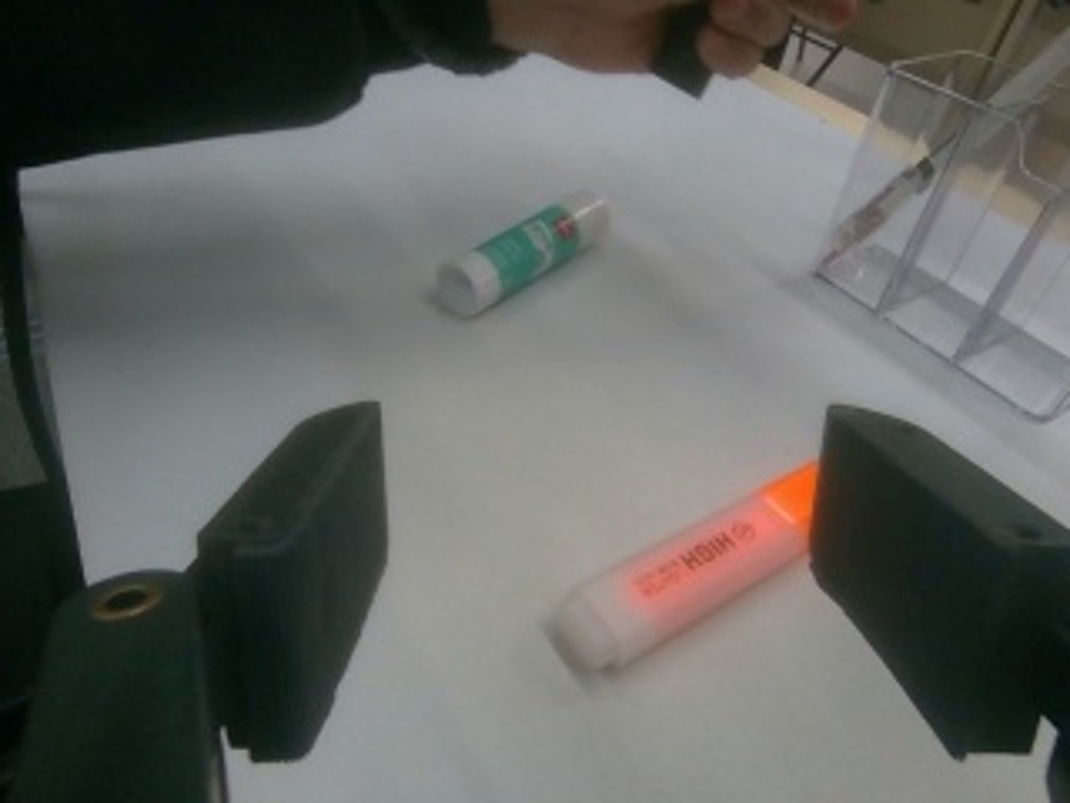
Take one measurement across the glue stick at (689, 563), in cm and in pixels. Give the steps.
Real size ≈ 2.4 cm
Edge pixels: (674, 535), (715, 608)
Apparent size = √((715 - 674)² + (608 - 535)²) = 84 px
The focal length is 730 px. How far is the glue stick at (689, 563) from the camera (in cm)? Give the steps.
Depth = focal length × real size / apparent size = 730 × 2.4 / 84 = 20.9 cm
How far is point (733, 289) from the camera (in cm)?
35.0
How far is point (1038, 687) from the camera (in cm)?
7.0
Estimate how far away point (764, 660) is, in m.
0.209
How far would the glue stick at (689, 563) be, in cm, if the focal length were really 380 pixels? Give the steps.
Depth = focal length × real size / apparent size = 380 × 2.4 / 84 = 10.9 cm
